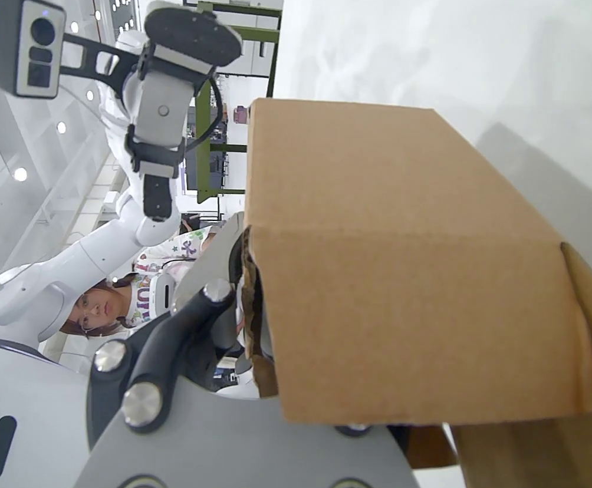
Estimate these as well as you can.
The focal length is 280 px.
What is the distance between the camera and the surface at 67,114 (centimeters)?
495.0 cm
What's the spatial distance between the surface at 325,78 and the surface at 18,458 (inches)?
22.7 in
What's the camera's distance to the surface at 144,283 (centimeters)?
93.2 cm
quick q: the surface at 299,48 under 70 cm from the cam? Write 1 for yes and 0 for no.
1
